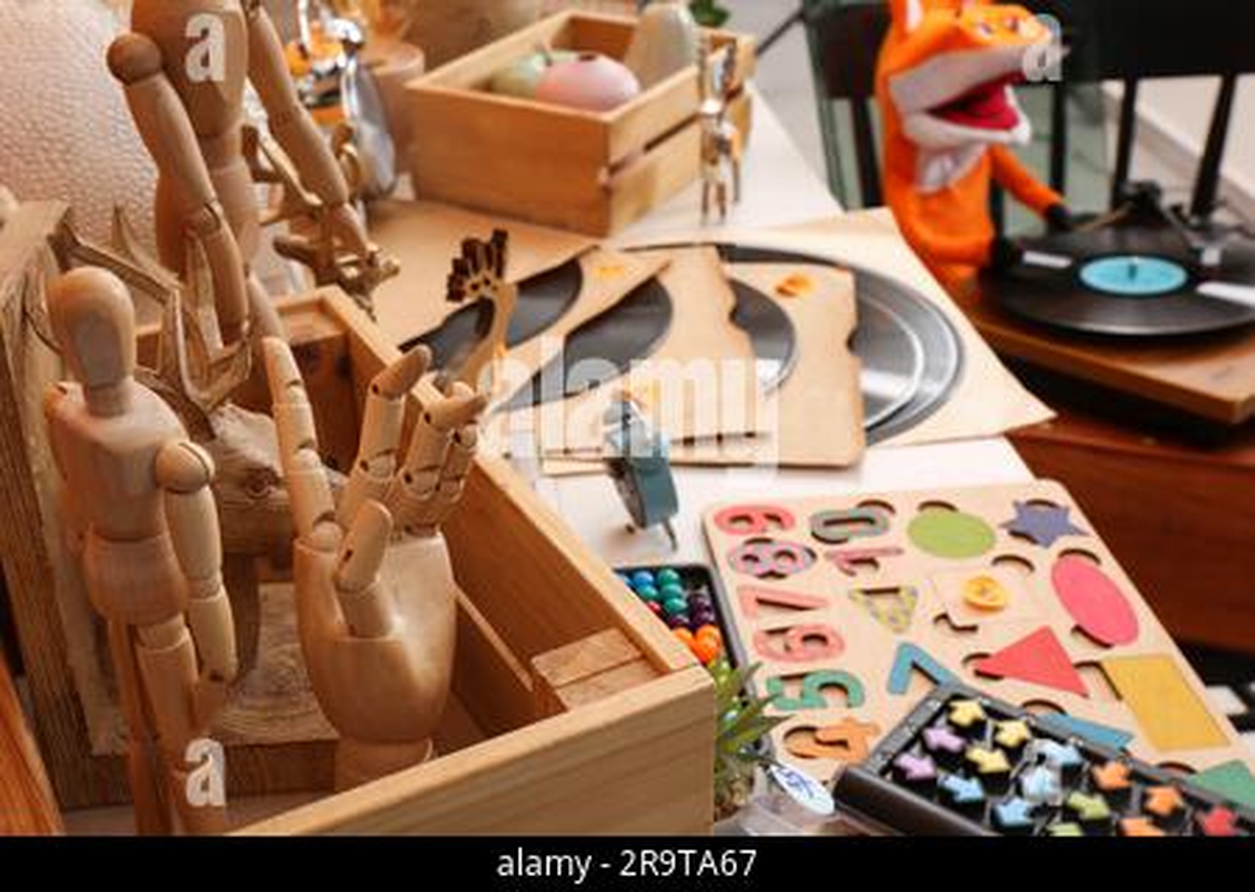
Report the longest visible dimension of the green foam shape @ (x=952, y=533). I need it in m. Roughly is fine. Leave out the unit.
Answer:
0.05
